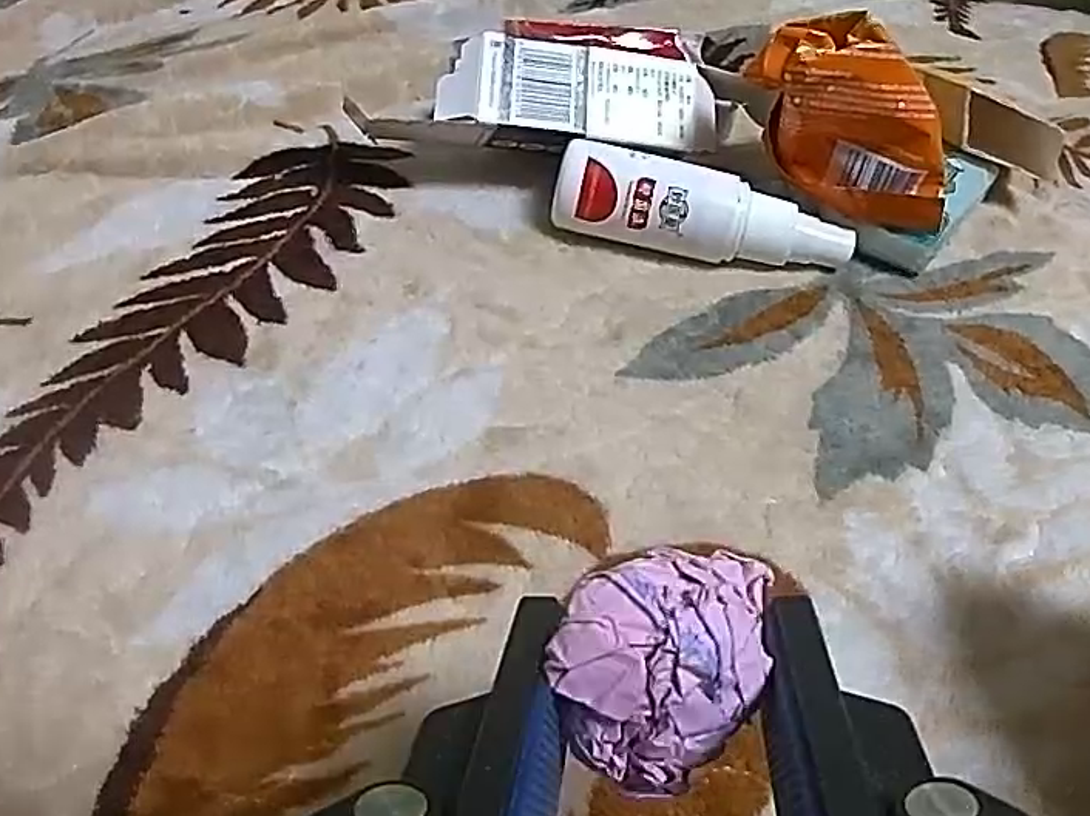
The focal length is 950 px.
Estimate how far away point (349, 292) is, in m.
0.263
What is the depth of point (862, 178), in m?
0.304
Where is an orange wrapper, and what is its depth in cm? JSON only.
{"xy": [849, 114], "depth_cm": 28.5}
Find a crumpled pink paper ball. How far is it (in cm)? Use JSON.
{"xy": [661, 677], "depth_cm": 10.0}
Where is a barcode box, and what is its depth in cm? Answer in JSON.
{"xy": [570, 93], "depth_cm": 29.8}
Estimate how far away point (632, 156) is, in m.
0.294
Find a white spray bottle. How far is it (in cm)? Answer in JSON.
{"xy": [695, 210], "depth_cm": 29.3}
